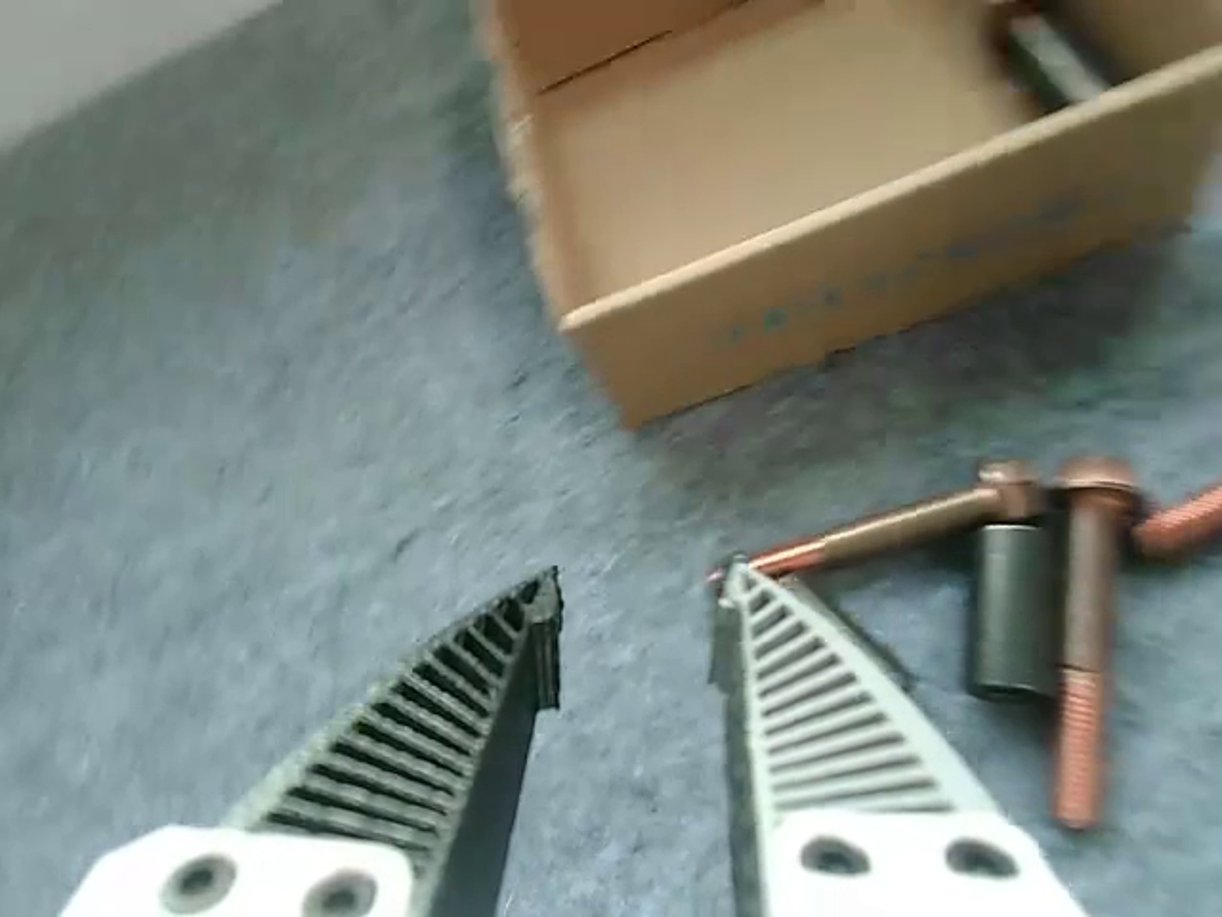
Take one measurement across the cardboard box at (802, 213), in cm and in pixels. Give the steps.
Real size ≈ 16.1 cm
Edge pixels: (524, 213), (1184, 213)
Size in the image = 1184 − 524 = 660 px
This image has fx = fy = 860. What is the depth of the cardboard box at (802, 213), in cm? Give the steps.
Depth = focal length × real size ÷ size in the image = 860 × 16.1 ÷ 660 = 21.0 cm
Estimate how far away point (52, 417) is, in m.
0.327
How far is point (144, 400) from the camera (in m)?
0.313
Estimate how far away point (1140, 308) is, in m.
0.206
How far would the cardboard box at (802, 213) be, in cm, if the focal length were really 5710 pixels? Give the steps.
Depth = focal length × real size ÷ size in the image = 5710 × 16.1 ÷ 660 = 139.3 cm
